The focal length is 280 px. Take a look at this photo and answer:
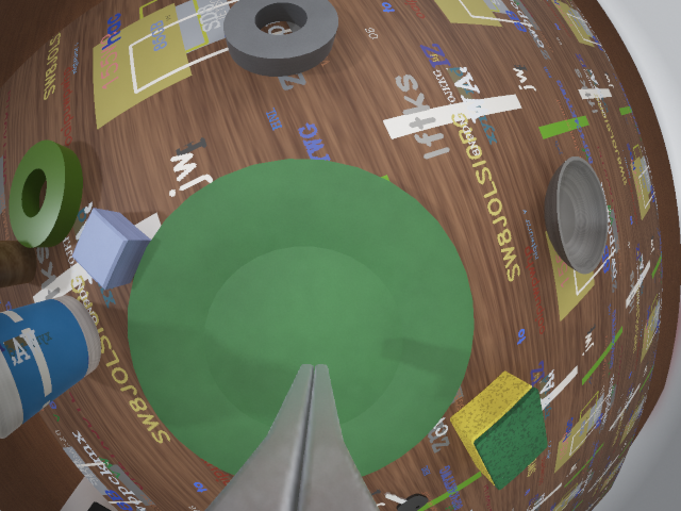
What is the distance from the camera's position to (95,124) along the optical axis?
118 millimetres

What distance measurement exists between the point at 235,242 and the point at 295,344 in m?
0.06

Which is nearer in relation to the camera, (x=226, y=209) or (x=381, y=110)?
(x=226, y=209)

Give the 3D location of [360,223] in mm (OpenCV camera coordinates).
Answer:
(10, -17, 143)

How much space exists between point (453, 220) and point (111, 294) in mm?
220

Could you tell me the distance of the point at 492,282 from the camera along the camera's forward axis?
0.17 meters

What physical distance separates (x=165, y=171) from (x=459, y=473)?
32.7 centimetres

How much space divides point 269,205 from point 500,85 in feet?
0.68

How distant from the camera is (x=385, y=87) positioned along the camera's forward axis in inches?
6.05

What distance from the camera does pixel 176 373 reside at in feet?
0.42

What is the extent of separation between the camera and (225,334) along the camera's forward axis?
13.9 cm

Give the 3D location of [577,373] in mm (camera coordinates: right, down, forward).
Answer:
(263, 131, 208)

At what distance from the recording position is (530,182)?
0.587ft

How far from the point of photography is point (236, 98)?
13.7cm

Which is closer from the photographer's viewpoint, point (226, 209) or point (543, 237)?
point (226, 209)

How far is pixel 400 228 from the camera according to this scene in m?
0.14

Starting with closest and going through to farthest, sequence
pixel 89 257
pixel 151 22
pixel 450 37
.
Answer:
pixel 89 257 < pixel 151 22 < pixel 450 37
